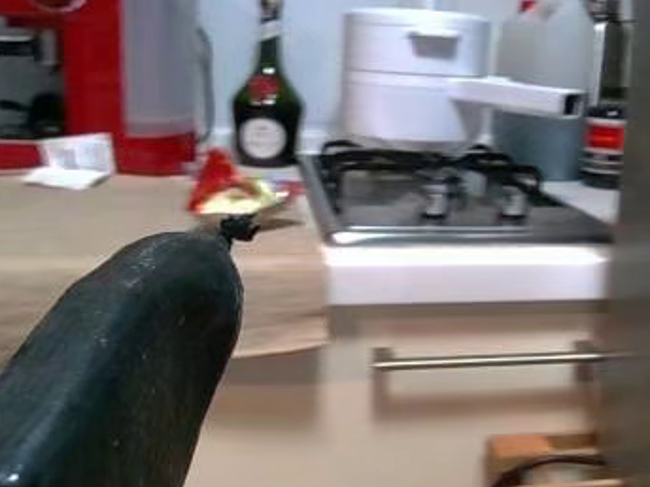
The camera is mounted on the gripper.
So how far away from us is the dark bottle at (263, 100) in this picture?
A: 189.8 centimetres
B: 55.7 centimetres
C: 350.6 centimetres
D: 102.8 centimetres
D
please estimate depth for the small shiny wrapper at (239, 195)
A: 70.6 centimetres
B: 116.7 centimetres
A
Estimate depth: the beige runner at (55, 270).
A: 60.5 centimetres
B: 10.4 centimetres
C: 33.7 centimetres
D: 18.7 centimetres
A
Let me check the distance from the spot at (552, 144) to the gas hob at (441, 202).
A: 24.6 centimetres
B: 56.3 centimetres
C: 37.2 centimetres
C
